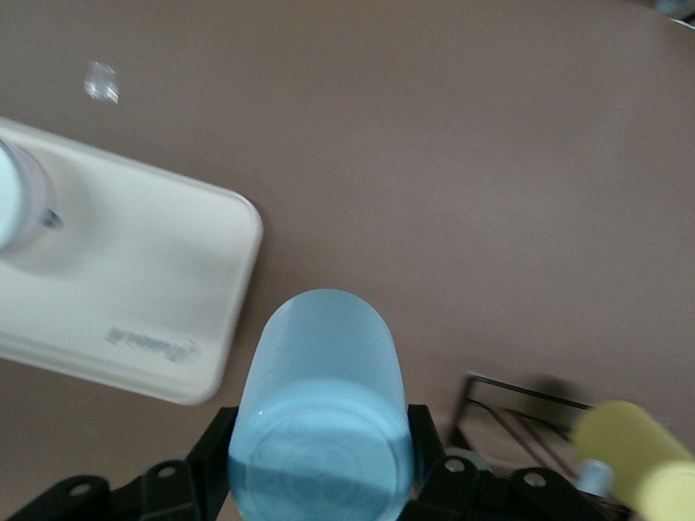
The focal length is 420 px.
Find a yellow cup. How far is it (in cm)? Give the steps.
Location: (639, 458)
Edge pixels: (613, 494), (671, 433)
Size in the image = √((671 − 613)² + (494 − 433)²) = 84 px
Physical size ≈ 7.2 cm
Depth = focal length × physical size / size in the image = 420 × 7.2 / 84 = 36.0 cm
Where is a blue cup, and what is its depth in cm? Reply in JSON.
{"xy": [320, 403], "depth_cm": 11.8}
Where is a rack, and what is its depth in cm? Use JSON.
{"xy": [521, 407], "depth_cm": 45.8}
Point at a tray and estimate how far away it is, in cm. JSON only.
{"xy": [130, 293], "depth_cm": 41.5}
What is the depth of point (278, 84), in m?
0.401
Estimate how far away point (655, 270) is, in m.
0.450
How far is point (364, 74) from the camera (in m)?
0.405
